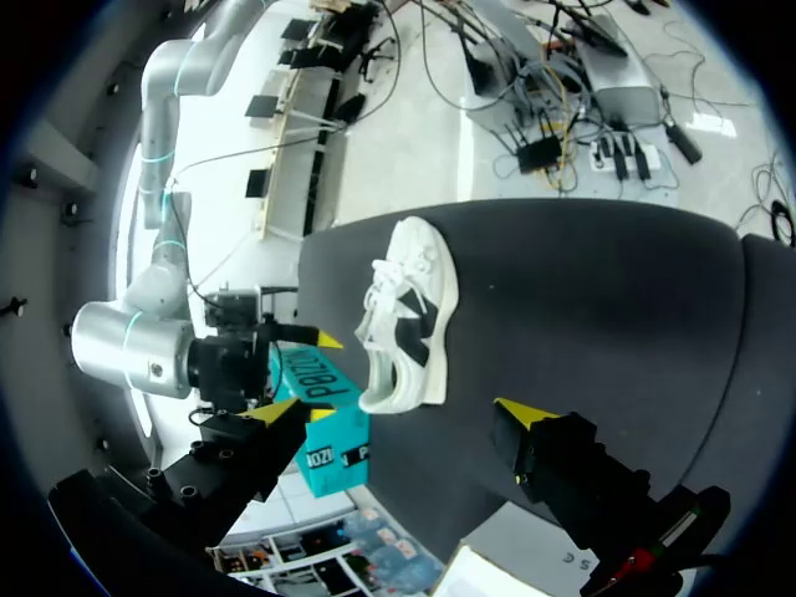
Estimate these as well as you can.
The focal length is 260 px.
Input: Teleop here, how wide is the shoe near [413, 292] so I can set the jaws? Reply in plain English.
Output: A grasp on the shoe near [413, 292] requires a jaw opening of about 0.113 m.
